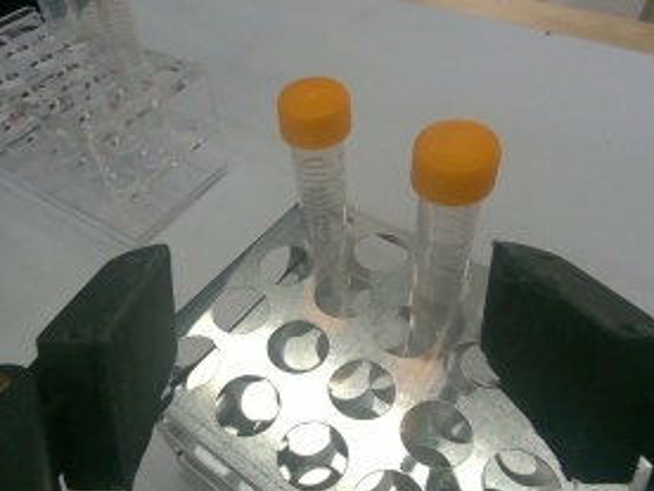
If you stood behind the lens, would the orange-capped tube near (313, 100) be on your right compared to the orange cap near (456, 148)?

No

To put the orange-capped tube on the opposite side of the orange cap near (456, 148) in the camera's view, should it be moved left or right?

Right

